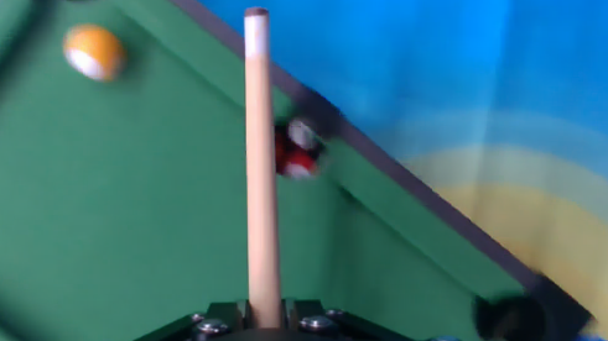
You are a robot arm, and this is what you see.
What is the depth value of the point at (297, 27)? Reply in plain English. Looks like 35.1 cm.
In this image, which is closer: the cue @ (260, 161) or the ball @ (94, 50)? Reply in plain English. Closer: the cue
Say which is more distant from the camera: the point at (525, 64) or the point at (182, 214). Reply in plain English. The point at (525, 64) is deeper.
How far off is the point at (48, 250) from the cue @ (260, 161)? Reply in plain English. I get 18.4 cm.
